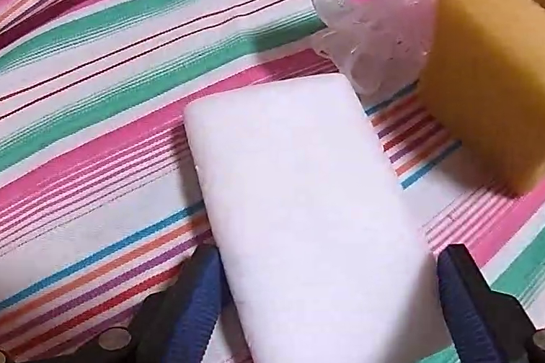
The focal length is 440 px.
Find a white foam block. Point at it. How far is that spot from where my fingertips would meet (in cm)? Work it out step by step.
Where the fingertips would meet: at (328, 249), depth ≈ 13.1 cm
White foam block: at (329, 266), depth ≈ 11.4 cm
Forward = object depth - fingertip depth = 11.4 - 13.1 = -1.7 cm
Right of the fingertips ≈ 0.0 cm
Down from the fingertips ≈ 0.0 cm
Straight-line distance = √(forward² + right² + down²) = √((-1.7)² + 0.0² + 0.0²) = 1.7 cm
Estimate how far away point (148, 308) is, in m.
0.087
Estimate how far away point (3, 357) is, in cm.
6.2
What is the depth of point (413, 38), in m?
0.150
